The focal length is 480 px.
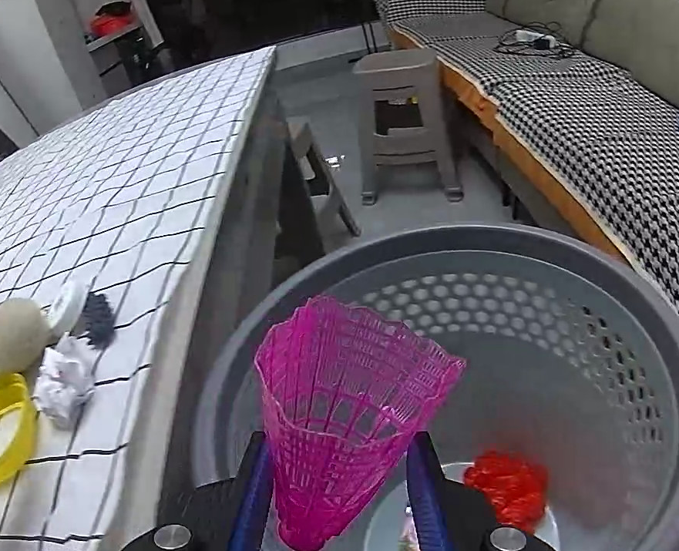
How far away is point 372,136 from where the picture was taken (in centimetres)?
165.4

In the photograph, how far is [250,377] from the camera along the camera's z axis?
27.3 centimetres

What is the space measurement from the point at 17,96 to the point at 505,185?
2.401 meters

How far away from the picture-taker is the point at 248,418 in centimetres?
26.2

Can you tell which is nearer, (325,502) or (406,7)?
(325,502)

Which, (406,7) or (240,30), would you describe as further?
(240,30)

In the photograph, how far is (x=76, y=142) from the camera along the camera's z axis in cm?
75.8

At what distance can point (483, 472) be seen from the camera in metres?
0.388

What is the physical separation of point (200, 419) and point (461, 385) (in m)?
0.228

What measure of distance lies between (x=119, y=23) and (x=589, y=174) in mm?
3390

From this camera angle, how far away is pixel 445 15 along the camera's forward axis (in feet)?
7.987

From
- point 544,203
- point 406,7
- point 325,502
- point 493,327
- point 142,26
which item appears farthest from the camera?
point 142,26

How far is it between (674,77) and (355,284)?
132.4cm

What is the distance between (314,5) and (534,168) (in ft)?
9.717

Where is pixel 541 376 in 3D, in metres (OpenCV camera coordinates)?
(0.154, 0.073, 0.331)

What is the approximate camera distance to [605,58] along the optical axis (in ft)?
4.491

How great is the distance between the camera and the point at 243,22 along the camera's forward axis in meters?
3.327

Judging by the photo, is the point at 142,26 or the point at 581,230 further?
the point at 142,26

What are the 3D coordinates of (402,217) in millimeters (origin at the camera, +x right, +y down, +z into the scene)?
(220, -205, 1650)

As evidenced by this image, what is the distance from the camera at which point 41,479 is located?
0.190 m

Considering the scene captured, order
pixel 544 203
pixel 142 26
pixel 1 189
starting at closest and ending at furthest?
1. pixel 1 189
2. pixel 544 203
3. pixel 142 26

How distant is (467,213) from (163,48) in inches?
112.69

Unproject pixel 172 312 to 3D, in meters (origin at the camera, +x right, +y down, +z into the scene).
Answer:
(-0.098, 0.020, 0.266)
